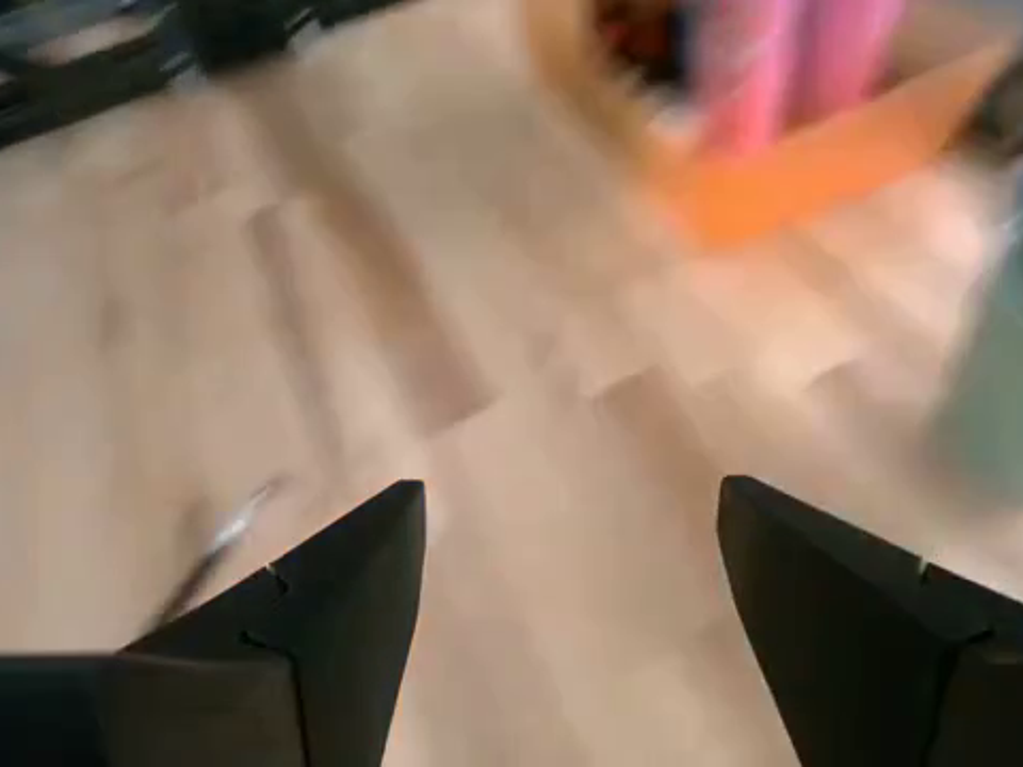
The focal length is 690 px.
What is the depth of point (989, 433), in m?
0.261
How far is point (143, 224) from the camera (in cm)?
47.7
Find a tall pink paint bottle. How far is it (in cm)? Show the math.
Pixel: (757, 77)
Edges: (695, 77), (791, 77)
Apparent size = 791 − 695 = 96 px
True size ≈ 5.3 cm
Distance from the camera = focal length × true size ÷ apparent size = 690 × 5.3 ÷ 96 = 38.1 cm
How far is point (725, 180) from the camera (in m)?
0.335
